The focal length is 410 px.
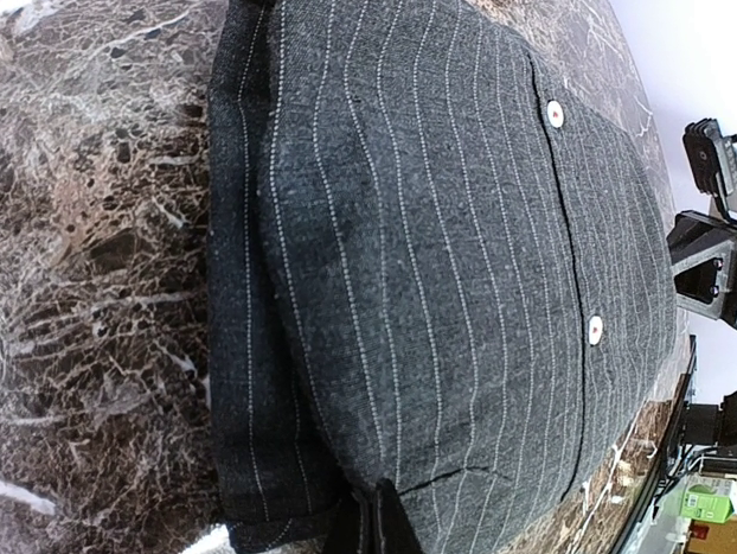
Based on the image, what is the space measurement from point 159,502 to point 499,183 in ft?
0.506

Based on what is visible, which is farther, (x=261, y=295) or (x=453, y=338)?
(x=453, y=338)

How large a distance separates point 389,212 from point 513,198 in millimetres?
60

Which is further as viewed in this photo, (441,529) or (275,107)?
(441,529)

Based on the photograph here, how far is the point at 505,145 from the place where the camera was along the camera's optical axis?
0.497ft

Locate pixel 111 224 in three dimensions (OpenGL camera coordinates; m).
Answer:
(-0.064, 0.013, -0.087)

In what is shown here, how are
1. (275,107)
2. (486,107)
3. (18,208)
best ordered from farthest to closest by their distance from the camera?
(486,107) → (275,107) → (18,208)

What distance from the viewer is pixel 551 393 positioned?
0.504 feet

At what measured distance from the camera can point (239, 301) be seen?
0.328ft

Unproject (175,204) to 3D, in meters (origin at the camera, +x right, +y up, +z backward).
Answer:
(-0.051, 0.019, -0.098)

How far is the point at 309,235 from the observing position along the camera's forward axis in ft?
0.335

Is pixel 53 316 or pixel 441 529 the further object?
pixel 441 529

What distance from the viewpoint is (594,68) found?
31.8 centimetres

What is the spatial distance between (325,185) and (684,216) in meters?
0.307

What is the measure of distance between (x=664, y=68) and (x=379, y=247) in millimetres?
670

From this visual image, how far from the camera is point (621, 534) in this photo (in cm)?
31.3

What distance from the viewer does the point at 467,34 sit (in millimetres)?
146

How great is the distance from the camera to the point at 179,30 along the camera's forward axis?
0.098 meters

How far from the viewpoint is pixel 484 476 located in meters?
0.133

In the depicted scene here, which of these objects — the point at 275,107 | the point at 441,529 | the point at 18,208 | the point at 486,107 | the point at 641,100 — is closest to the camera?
the point at 18,208

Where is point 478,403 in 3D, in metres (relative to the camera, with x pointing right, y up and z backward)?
(0.037, -0.043, -0.131)

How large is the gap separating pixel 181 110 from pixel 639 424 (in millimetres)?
436
